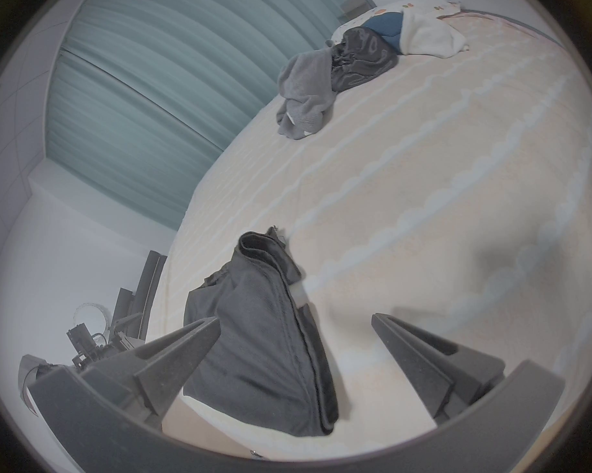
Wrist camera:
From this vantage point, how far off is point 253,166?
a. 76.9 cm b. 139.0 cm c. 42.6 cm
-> c
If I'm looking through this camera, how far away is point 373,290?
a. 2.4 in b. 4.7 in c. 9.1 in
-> b
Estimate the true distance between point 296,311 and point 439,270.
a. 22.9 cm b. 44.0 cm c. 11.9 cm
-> c
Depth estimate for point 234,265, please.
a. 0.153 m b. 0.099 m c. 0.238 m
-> c
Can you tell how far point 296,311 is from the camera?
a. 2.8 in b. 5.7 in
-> b
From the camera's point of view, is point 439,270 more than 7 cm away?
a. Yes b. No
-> a
